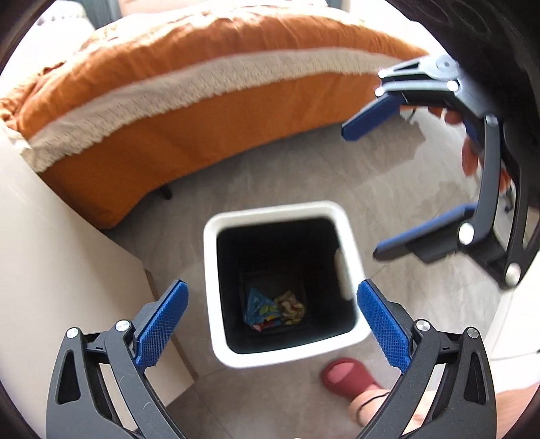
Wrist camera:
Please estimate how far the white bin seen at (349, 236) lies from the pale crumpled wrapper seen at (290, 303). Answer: 25.6 cm
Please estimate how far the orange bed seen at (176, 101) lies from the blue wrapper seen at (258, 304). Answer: 46.1 cm
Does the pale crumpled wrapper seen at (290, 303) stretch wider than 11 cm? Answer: no
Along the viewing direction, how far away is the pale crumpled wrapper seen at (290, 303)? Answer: 46.5 cm
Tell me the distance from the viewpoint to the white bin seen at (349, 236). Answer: 28.3 cm
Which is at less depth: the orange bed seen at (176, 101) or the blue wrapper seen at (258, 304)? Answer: the orange bed
